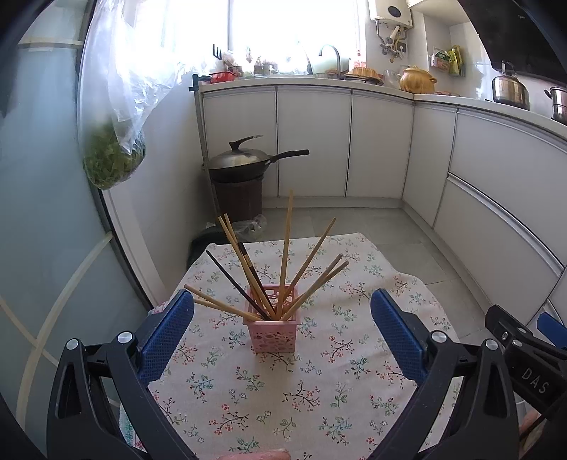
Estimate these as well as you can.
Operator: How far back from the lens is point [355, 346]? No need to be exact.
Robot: 33 centimeters
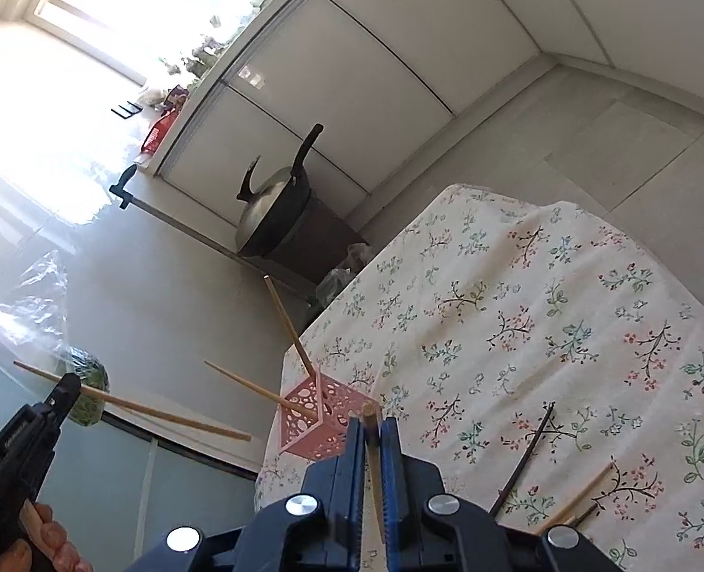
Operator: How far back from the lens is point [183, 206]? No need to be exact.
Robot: 121 centimeters
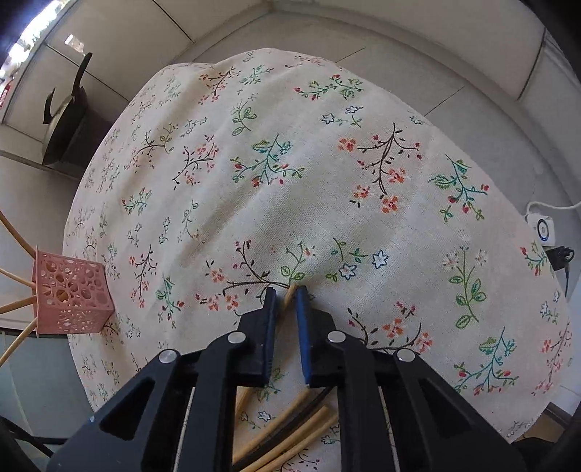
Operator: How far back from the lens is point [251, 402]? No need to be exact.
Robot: 12 centimeters
